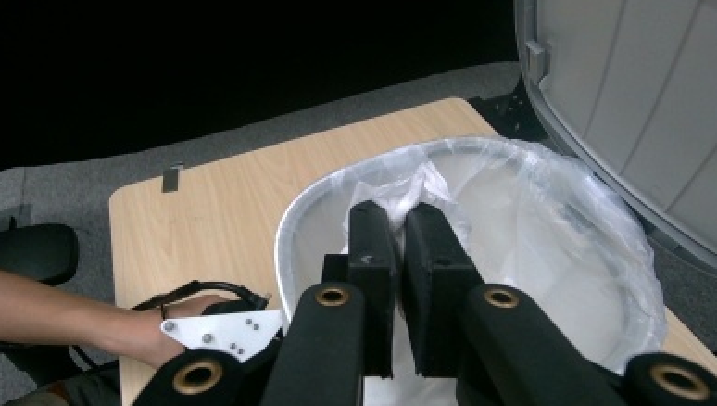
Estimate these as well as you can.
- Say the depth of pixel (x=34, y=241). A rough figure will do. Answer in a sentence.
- It's roughly 46 centimeters from the lens.
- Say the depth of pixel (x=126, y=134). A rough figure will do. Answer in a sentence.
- It's roughly 125 centimeters from the lens.
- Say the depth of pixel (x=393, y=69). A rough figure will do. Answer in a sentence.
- It's roughly 156 centimeters from the lens.
